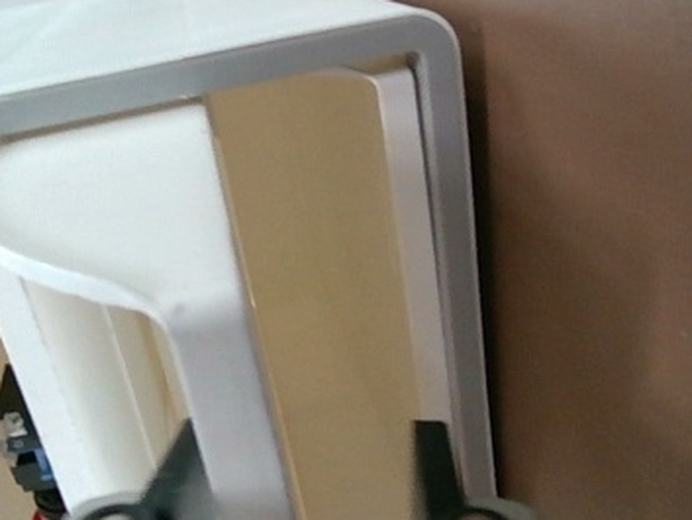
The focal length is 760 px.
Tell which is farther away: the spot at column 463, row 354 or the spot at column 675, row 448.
spot at column 463, row 354
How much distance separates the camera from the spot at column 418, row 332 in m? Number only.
0.283
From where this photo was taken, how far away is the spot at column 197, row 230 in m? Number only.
0.143
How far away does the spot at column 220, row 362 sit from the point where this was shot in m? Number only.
0.127
